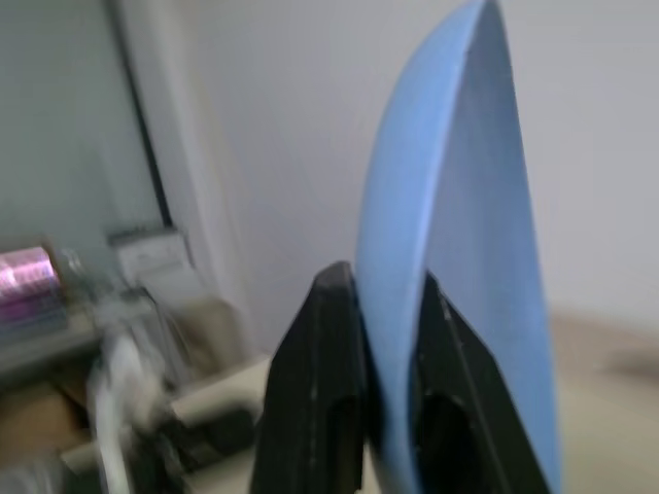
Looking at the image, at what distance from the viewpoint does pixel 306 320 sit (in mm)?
66

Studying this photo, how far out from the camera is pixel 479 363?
0.202 feet

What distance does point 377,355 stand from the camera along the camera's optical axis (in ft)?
0.21

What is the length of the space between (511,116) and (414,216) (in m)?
0.13

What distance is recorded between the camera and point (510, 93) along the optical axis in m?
0.16

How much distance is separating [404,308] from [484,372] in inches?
0.61

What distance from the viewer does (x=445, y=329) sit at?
63mm

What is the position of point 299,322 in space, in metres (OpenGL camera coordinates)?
(-0.004, -0.012, -0.066)

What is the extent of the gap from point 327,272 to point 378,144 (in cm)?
2.6

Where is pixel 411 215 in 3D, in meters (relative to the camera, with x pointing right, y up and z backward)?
(0.013, 0.005, -0.062)

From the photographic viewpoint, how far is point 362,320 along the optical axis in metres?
0.07

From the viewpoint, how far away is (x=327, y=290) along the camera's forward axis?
0.232 feet

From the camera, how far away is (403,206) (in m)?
0.06

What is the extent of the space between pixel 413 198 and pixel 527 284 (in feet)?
0.54

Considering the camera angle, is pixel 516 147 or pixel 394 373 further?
pixel 516 147

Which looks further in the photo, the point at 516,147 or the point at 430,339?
the point at 516,147

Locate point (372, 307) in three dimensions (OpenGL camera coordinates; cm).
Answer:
(0.8, -1.0, -6.7)

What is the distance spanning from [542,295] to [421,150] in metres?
0.17

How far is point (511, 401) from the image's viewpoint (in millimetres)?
61

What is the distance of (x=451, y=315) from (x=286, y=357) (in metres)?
0.03
